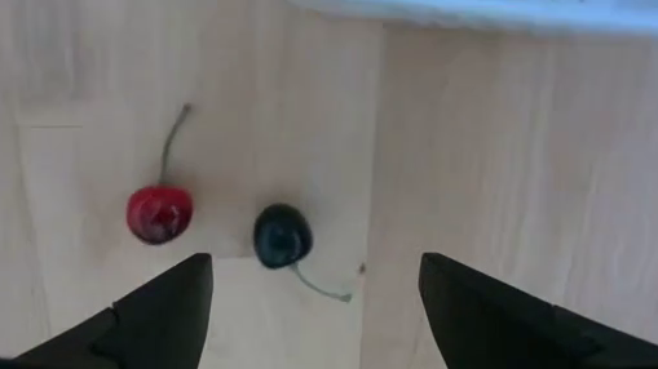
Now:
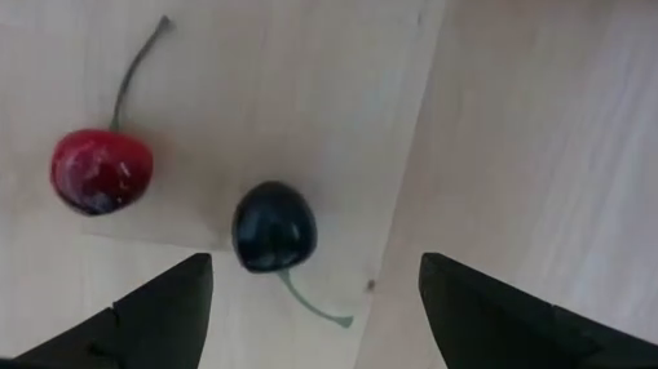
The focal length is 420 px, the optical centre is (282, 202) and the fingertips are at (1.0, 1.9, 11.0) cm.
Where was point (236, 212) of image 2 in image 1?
[254, 228]
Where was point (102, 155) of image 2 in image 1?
[158, 203]
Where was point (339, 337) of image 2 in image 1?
[342, 310]
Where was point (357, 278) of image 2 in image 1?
[350, 264]
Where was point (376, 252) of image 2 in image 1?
[362, 244]
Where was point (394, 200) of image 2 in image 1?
[368, 205]
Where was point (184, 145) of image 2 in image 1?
[212, 184]
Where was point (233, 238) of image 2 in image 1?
[254, 246]
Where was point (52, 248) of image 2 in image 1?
[130, 272]
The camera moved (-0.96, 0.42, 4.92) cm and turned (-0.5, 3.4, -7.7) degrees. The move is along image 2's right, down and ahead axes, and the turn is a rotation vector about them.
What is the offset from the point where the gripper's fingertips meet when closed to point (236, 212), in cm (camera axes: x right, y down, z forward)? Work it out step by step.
Match in image 1: (254, 228)
Lens distortion: small, but there's too little parallax to triangulate reliably
Depth by eye ~ 11.5 cm
Right of the camera = (x - centre x) * depth / focal length = (236 - 282) * 11.5 / 420 = -1.3 cm
Down from the camera = (y - centre y) * depth / focal length = (212 - 202) * 11.5 / 420 = 0.3 cm
Offset = (right, down, depth) - fingertips = (-1.3, 0.3, 11.5) - (1.0, 1.9, 11.0) = (-2.3, -1.6, 0.5) cm
Is that point where the fingertips would close? maybe
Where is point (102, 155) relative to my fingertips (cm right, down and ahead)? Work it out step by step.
Match in image 1: (158, 203)
Lens distortion: small
With the camera's turn undone = (158, 203) rotated by (0.5, -3.4, 7.7) degrees = (132, 181)
Disparity in x = 132 - 102 = 30 px
Pixels from centre = 132 - 282 = -150 px
Depth = (focal length * move right - pixels from centre * move ahead) / disparity = (420 * (-0.96) - (-150) * 4.92) / 30 = (-403.2 - (-738)) / 30 = 334.8 / 30 = 11.2 cm
Right of the camera = (x - centre x) * depth / focal length = (102 - 282) * 11.2 / 420 = -4.8 cm
Down from the camera = (y - centre y) * depth / focal length = (155 - 202) * 11.2 / 420 = -1.3 cm
Offset = (right, down, depth) - fingertips = (-4.8, -1.3, 11.2) - (1.0, 1.9, 11.0) = (-5.8, -3.2, 0.2) cm
Is that point where the fingertips would close? no
